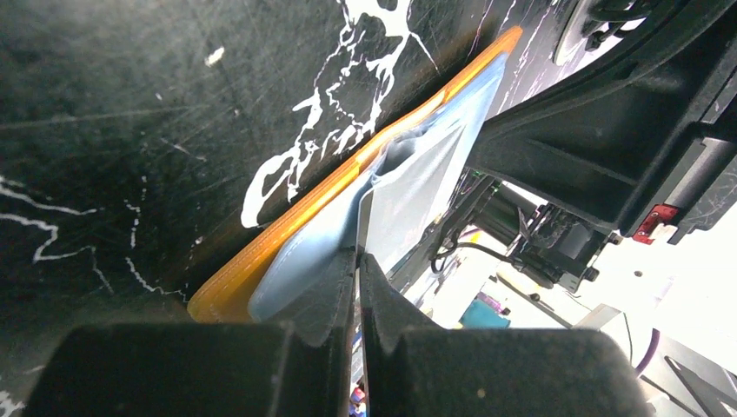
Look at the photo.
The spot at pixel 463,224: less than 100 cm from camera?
Yes.
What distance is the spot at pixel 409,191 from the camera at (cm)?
14.6 cm, roughly.
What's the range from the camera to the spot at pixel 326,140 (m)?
The depth is 0.095 m.
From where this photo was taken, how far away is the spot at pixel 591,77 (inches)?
Estimated at 6.1 in.
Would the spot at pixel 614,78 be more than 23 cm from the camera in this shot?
No.
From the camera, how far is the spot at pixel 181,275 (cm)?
Estimated at 8.0 cm.
